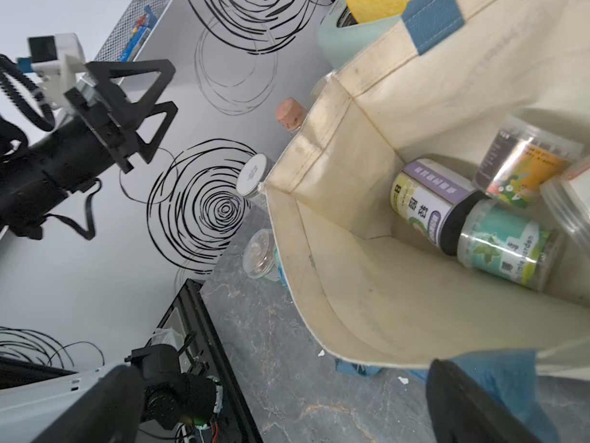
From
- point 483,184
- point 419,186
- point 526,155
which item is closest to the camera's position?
point 526,155

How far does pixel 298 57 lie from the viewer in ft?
2.458

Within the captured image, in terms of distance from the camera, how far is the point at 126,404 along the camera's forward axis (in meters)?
0.090

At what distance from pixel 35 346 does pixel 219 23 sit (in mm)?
740

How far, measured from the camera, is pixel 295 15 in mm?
714

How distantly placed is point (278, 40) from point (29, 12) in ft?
1.512

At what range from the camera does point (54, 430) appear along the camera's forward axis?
0.229ft

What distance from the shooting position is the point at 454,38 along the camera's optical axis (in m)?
0.256

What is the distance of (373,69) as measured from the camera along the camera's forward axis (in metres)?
0.273

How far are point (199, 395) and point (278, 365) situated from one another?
0.129 m

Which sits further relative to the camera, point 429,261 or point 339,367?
point 339,367

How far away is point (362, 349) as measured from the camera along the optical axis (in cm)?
21.0

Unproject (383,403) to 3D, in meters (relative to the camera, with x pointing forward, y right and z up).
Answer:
(0.368, 0.094, -0.180)

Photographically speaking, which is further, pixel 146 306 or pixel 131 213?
pixel 146 306

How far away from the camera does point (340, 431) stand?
38.9 centimetres

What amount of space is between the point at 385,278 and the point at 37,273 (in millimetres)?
681

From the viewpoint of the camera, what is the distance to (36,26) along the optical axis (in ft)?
1.656

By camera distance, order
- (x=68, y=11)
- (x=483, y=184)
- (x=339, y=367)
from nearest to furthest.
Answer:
(x=483, y=184) → (x=339, y=367) → (x=68, y=11)

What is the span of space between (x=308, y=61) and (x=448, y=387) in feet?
2.579

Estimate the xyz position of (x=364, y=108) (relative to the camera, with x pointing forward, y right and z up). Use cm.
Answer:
(30.0, 6.4, 10.0)

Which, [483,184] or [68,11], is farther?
[68,11]

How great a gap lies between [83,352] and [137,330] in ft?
0.374

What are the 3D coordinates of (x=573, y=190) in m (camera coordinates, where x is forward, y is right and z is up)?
(0.250, 0.208, 0.023)
